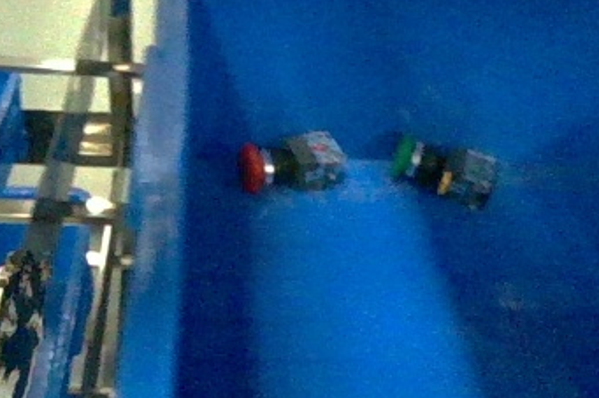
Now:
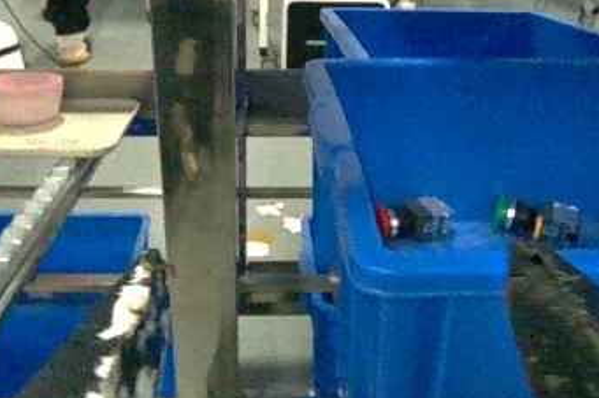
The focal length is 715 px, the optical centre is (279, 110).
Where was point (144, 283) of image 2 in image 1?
on the gripper
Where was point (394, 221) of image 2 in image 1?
[269, 167]
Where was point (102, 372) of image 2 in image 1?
on the gripper
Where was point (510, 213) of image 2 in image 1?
[415, 158]
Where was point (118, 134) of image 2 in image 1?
out of view
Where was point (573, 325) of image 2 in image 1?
on the gripper
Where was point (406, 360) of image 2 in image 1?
out of view
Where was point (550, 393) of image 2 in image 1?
on the gripper
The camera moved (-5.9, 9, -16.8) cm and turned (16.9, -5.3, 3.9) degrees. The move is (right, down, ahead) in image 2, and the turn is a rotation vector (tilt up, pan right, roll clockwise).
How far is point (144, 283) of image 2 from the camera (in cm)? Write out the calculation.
Match in image 1: it moves with the camera, so can't triangulate
Depth by eye ~ 8.8 cm
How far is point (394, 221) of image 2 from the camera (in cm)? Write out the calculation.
Match in image 1: (269, 167)
Lens distortion: small
With the camera's turn undone = (269, 167) rotated by (-16.9, 5.3, -3.9) degrees = (349, 390)
Disparity in y = 390 - 221 = 169 px
Pixels from centre = 390 - 110 = 280 px
Depth = (focal length * move down - pixels from centre * move ahead) / disparity = (715 * 9 - 280 * (-16.8)) / 169 = (6435 - (-4704)) / 169 = 11139 / 169 = 65.9 cm
